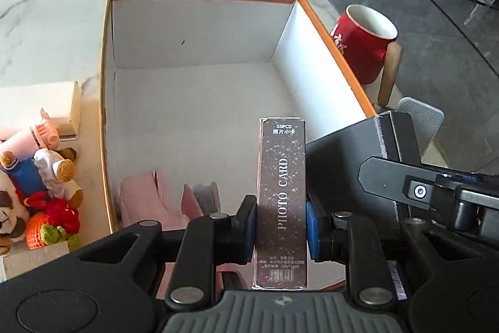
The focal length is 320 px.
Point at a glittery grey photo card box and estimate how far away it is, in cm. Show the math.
Position in the image: (280, 221)
Edges: (258, 203), (305, 204)
Apparent size = √((305 − 258)² + (204 − 203)²) = 47 px
Real size ≈ 1.9 cm
Depth = focal length × real size / apparent size = 320 × 1.9 / 47 = 12.9 cm
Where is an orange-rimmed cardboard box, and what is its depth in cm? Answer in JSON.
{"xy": [196, 65], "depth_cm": 36.8}
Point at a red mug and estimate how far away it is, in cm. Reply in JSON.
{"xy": [362, 34], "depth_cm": 38.3}
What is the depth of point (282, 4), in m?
0.335
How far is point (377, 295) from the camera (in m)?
0.057
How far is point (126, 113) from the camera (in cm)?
30.3
